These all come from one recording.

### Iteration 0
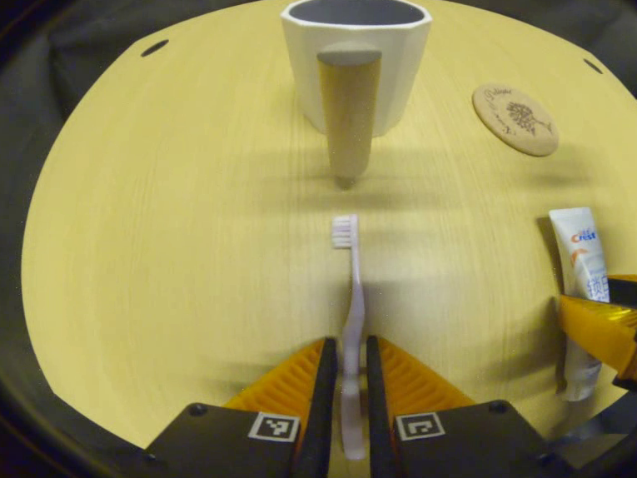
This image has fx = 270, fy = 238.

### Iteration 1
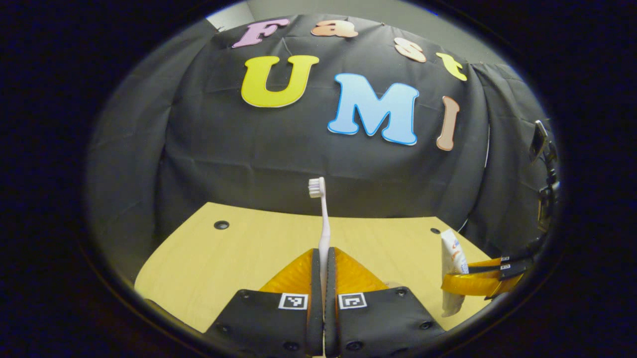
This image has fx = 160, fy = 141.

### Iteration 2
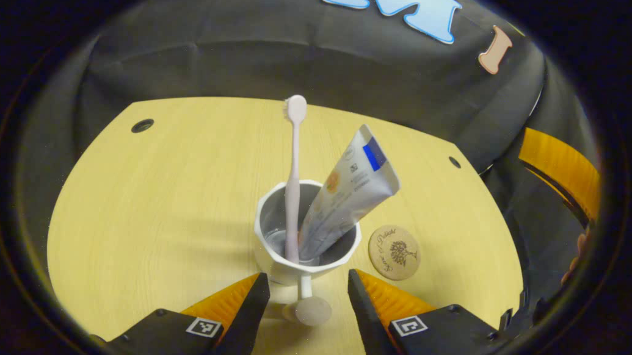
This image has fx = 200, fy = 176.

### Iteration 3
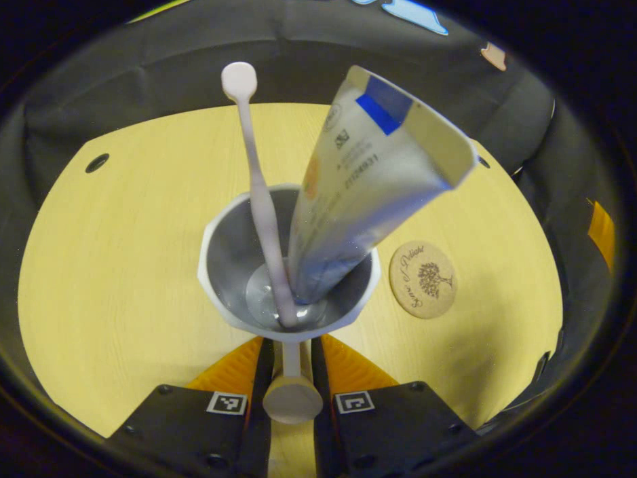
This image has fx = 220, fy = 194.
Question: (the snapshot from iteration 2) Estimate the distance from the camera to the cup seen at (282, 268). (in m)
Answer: 0.120

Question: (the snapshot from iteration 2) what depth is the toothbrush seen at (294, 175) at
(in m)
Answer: 0.124

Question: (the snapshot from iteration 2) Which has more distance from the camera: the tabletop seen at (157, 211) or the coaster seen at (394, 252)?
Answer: coaster

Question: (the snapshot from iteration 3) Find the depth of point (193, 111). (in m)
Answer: 0.324

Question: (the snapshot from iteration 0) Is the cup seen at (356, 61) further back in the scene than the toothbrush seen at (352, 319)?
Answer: no

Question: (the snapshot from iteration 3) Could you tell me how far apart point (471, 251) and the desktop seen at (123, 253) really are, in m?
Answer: 0.446

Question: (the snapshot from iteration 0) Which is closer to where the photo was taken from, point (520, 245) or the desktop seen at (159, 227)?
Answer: point (520, 245)

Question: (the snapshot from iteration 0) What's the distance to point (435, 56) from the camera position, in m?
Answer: 0.186

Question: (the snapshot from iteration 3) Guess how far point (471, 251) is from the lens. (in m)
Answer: 0.258

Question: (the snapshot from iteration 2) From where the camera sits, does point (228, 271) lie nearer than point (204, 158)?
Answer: yes

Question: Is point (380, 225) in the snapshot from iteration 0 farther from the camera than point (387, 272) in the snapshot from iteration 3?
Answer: no

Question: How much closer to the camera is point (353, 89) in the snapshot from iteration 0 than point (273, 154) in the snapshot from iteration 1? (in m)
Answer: 0.521

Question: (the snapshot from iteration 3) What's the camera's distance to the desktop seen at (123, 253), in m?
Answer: 0.165

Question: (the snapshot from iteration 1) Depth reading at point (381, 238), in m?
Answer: 0.502

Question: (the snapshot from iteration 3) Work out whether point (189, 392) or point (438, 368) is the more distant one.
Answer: point (438, 368)

